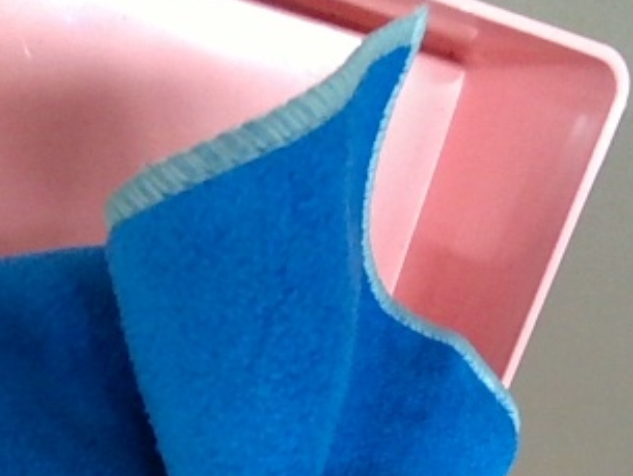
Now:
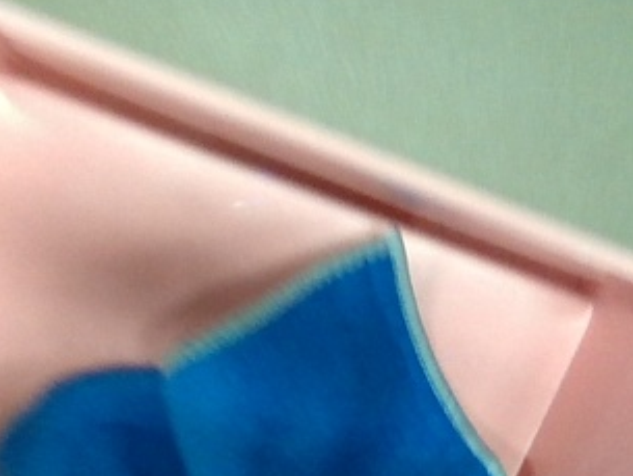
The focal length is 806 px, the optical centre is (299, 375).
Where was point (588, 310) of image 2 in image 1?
[460, 77]
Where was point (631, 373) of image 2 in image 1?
[501, 120]
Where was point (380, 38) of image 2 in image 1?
out of view
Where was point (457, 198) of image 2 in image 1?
out of view
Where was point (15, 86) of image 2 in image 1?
out of view
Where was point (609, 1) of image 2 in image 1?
out of view
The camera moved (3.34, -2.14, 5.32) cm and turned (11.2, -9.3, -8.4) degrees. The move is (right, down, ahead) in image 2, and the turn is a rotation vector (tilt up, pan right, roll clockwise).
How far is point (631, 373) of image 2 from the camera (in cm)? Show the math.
Match in image 1: (501, 120)
Lens distortion: small
With the camera's turn undone = (501, 120) rotated by (-11.2, 9.3, 8.4) degrees = (661, 317)
Disparity in y = 317 - 373 = -56 px
Pixels from centre = 317 - 375 = -58 px
Depth = (focal length * move down - pixels from centre * move ahead) / disparity = (806 * (-2.14) - (-58) * 5.32) / (-56) = (-1724.84 - (-308.56)) / (-56) = -1416.28 / (-56) = 25.3 cm
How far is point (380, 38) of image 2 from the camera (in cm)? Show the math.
Match in image 1: out of view, so can't triangulate
Depth ~ 25.9 cm
